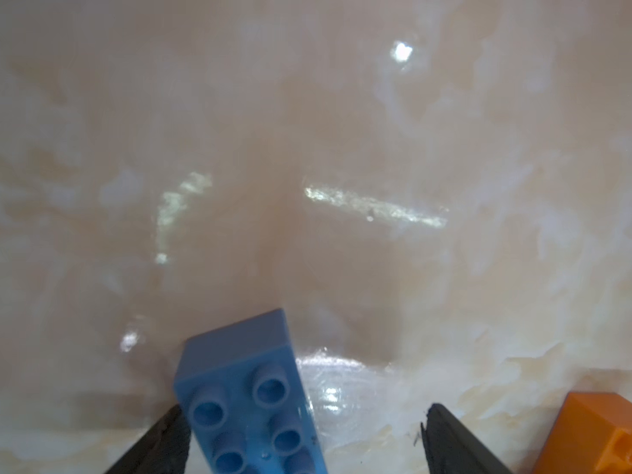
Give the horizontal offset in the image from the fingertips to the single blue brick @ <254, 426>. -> 15 millimeters left
